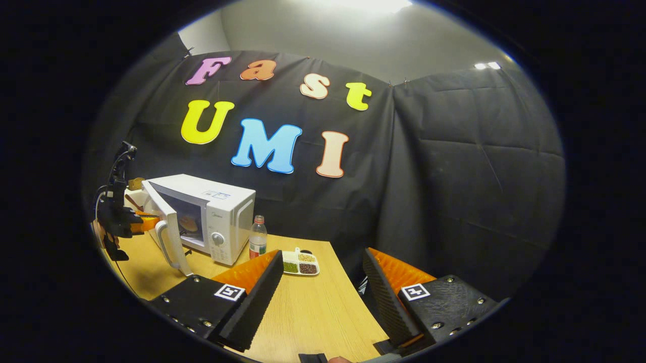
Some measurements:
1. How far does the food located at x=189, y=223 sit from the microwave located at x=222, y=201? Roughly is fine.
I get 9 in.
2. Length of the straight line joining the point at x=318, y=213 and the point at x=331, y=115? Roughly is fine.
Just about 25 in.
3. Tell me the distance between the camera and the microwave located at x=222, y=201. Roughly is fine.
I'd say 16 in.
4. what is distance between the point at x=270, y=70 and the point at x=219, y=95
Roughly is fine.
roughly 15 in
